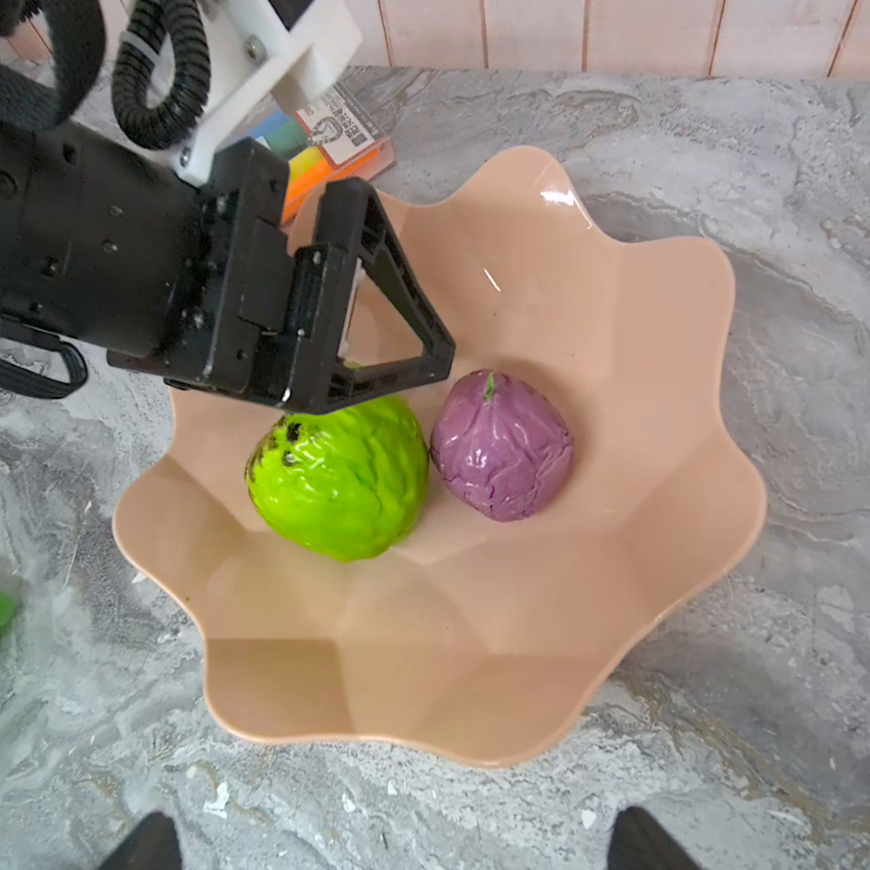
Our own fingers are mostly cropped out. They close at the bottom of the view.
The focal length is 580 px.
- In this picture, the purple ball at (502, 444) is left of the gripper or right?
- right
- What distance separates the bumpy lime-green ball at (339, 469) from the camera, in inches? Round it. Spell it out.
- nine inches
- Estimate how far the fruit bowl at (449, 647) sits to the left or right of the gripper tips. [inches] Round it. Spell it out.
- right: one inch
